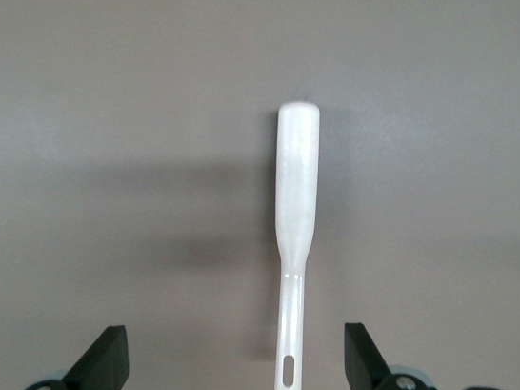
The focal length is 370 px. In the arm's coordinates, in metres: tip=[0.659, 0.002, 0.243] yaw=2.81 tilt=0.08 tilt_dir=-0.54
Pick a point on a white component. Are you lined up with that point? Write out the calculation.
White component: at (299, 117)
Where the gripper would land: (266, 228)
Gap right in the picture: about 0.034 m
Gap up in the picture: about 0.113 m
Picture right, in the arm's axes = (cos(yaw), sin(yaw)) = (cos(2.81), sin(2.81)) = (-0.946, 0.326)
Picture up, in the arm's axes = (-sin(yaw), cos(yaw)) = (-0.326, -0.946)
Move = gap right * picture right + gap up * picture up = 0.034 * (-0.946, 0.326) + 0.113 * (-0.326, -0.946) = (-0.069, -0.096) m
Goal = tip + move = (0.659, 0.002) + (-0.069, -0.096) = (0.590, -0.094) m
Length of the move = sqrt((-0.069)^2 + (-0.096)^2) = 0.118 m
Lined up (within 0.02 m)? 0.118 >= 0.02, so no
